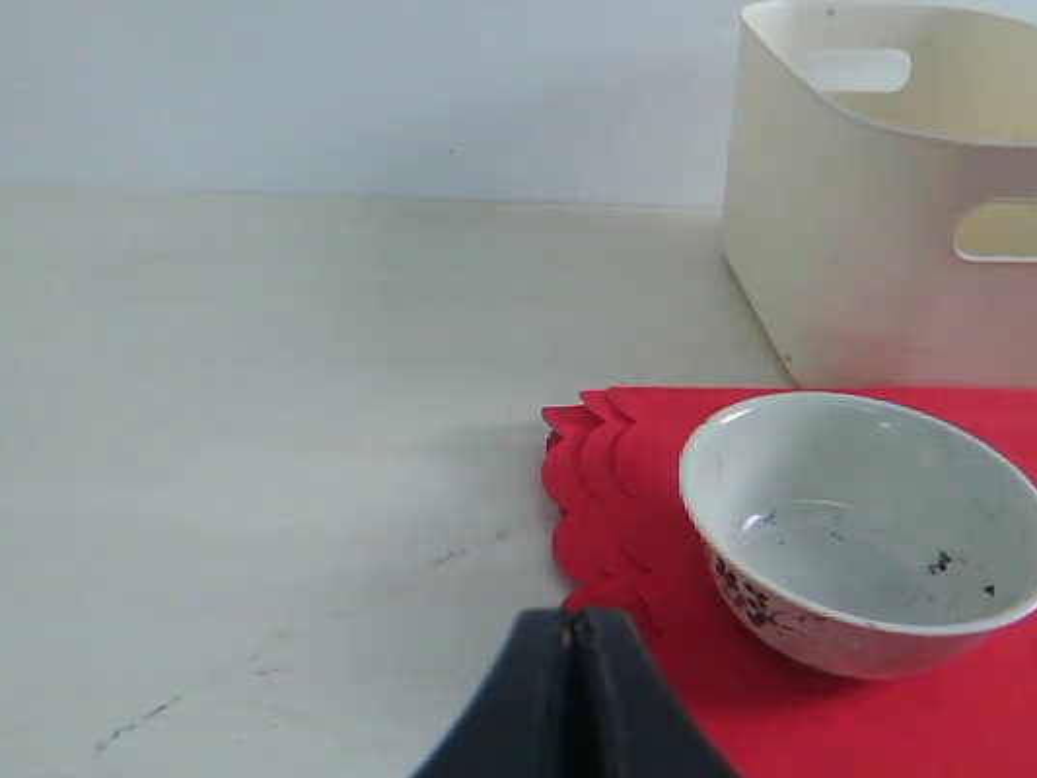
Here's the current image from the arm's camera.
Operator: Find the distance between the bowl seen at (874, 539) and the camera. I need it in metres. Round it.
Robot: 0.35 metres
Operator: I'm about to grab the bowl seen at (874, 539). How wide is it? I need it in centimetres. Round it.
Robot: 11 centimetres
